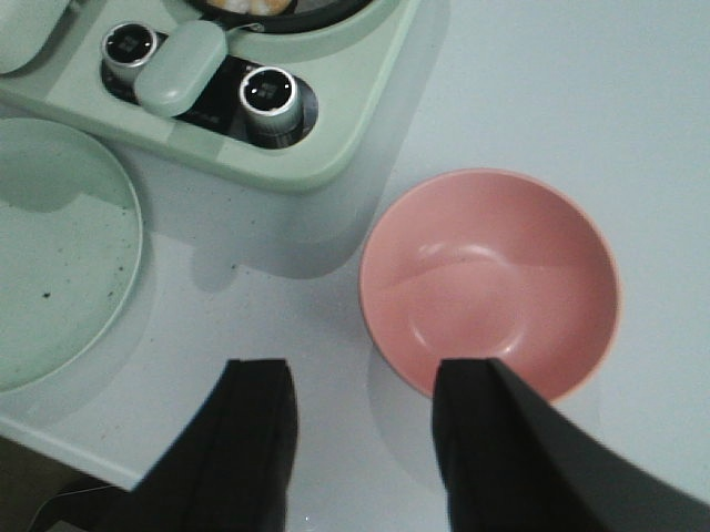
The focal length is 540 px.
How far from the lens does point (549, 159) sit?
1.235 ft

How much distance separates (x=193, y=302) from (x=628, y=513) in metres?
0.313

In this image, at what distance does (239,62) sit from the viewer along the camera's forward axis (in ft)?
1.082

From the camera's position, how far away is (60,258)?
35.3 cm

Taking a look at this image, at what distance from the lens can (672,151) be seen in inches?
14.80

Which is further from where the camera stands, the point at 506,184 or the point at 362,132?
the point at 362,132

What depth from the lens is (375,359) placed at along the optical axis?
335mm

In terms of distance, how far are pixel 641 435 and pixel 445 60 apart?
279 mm

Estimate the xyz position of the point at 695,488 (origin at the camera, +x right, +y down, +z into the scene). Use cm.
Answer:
(19.3, 13.2, 30.8)

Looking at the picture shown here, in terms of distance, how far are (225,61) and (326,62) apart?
61 millimetres

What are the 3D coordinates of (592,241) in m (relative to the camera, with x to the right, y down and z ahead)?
(0.129, -0.007, 0.294)

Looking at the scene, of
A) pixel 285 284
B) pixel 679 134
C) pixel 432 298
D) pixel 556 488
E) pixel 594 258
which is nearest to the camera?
pixel 556 488

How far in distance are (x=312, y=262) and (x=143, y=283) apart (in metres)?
0.108

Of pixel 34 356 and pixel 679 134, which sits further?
pixel 679 134

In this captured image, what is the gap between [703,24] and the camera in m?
0.408

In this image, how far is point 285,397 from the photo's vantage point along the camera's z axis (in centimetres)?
9.9

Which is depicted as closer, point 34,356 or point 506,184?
point 506,184

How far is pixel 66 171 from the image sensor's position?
1.223 ft

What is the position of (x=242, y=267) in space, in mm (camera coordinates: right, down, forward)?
(-71, 9, 355)

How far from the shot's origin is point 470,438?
0.087m

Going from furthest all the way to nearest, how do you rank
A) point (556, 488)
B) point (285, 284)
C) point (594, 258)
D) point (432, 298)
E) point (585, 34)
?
point (585, 34) → point (285, 284) → point (432, 298) → point (594, 258) → point (556, 488)

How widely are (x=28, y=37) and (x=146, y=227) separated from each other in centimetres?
12.7

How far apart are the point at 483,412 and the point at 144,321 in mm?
294
